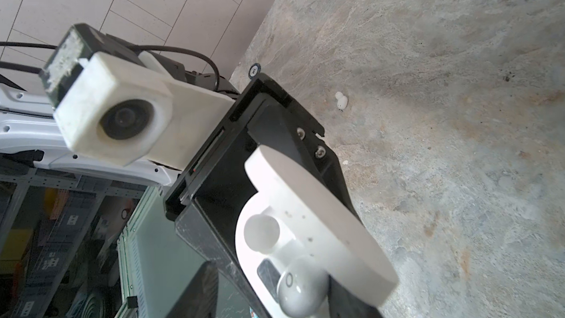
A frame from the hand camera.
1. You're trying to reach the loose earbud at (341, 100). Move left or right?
Right.
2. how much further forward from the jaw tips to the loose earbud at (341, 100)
34.9 centimetres.
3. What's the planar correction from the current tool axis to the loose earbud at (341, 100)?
Right by 12.7 centimetres and down by 8.1 centimetres.
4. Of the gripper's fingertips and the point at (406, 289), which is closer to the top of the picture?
The gripper's fingertips.
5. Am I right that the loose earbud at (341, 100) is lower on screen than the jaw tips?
No.
